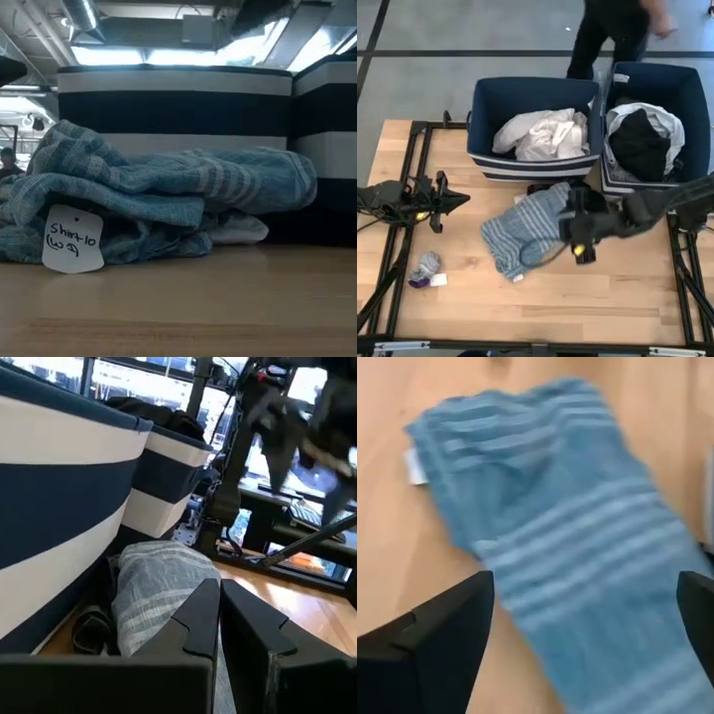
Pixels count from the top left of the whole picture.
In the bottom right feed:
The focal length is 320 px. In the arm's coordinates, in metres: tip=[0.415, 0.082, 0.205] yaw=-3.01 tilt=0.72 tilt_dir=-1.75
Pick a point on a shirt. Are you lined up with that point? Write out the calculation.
Shirt: pixel (568, 545)
Where the gripper would land if lowered vertically: (515, 620)
Gap right in the picture ~ 0.042 m
Gap up in the picture ~ 0.064 m
Picture right, in the arm's axes = (cos(yaw), sin(yaw)) = (cos(-3.01), sin(-3.01)) = (-0.991, -0.131)
Picture up, in the arm's axes = (-sin(yaw), cos(yaw)) = (0.131, -0.991)
Move = gap right * picture right + gap up * picture up = 0.042 * (-0.991, -0.131) + 0.064 * (0.131, -0.991) = (-0.033, -0.069) m
Target = tip + move = (0.415, 0.082) + (-0.033, -0.069) = (0.382, 0.013) m
Distance to move = sqrt((-0.033)**2 + (-0.069)**2) = 0.076 m
Lined up (within 0.02 m)? 0.076 >= 0.02, so no
